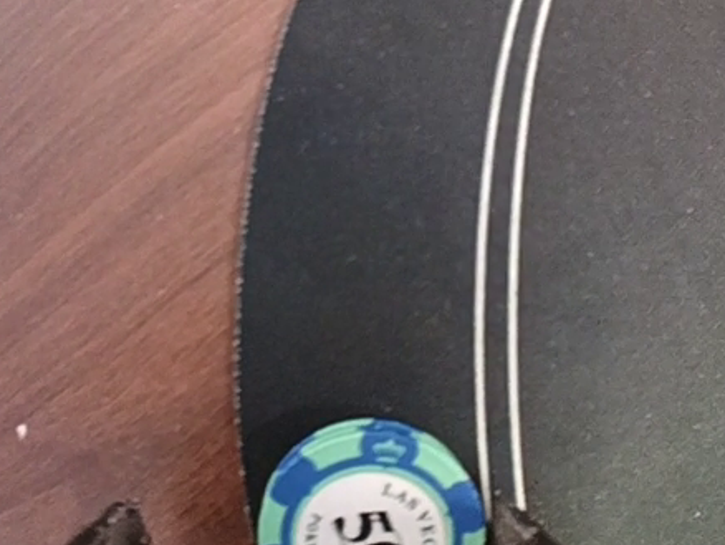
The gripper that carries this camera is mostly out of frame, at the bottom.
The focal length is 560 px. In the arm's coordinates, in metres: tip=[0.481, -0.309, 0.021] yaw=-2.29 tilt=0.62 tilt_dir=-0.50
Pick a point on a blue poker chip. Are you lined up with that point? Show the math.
Blue poker chip: at (371, 530)
Spot straight below the gripper: (314, 538)
Offset right in the picture: about 0.012 m
Offset up in the picture: about 0.003 m
Picture right, in the arm's axes = (cos(yaw), sin(yaw)) = (cos(-2.29), sin(-2.29)) = (-0.659, -0.752)
Picture up, in the arm's axes = (-sin(yaw), cos(yaw)) = (0.752, -0.659)
Move = offset right * picture right + offset up * picture up = 0.012 * (-0.659, -0.752) + 0.003 * (0.752, -0.659) = (-0.006, -0.011) m
New position = tip + move = (0.481, -0.309) + (-0.006, -0.011) = (0.475, -0.320) m
Distance to move = sqrt((-0.006)^2 + (-0.011)^2) = 0.013 m
Lined up (within 0.02 m)? 0.013 < 0.02, so yes
